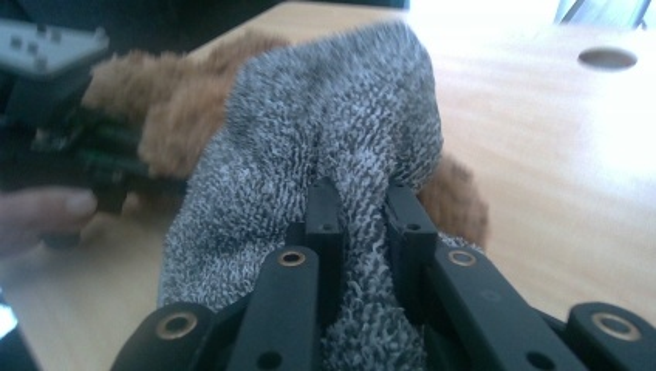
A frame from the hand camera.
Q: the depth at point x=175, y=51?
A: 46.5 in.
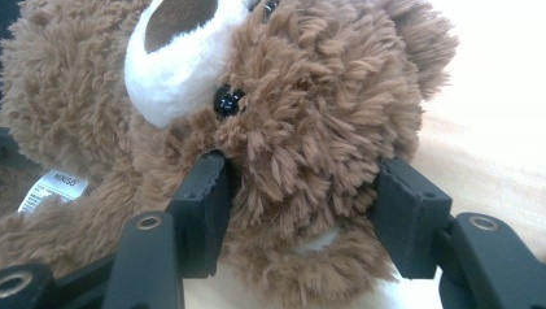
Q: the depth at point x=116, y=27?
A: 5.8 in.
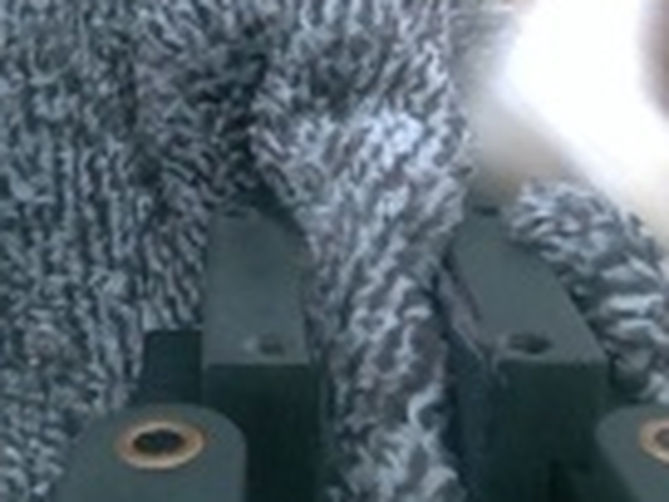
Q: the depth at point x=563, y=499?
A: 3.0 in.
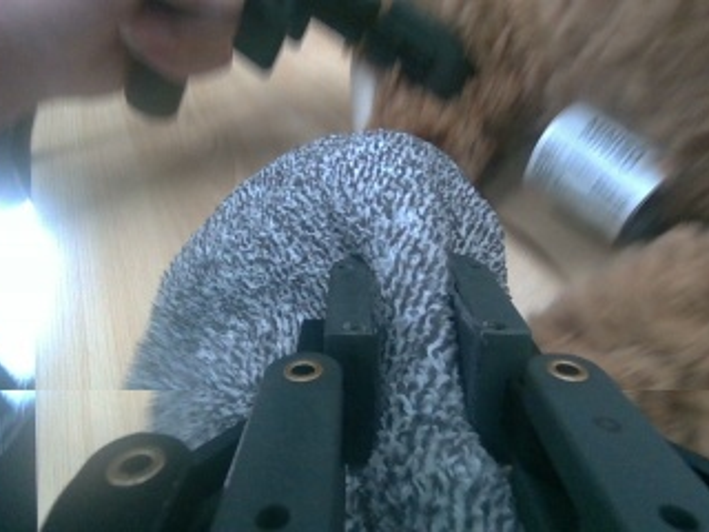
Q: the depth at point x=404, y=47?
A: 8.5 in.
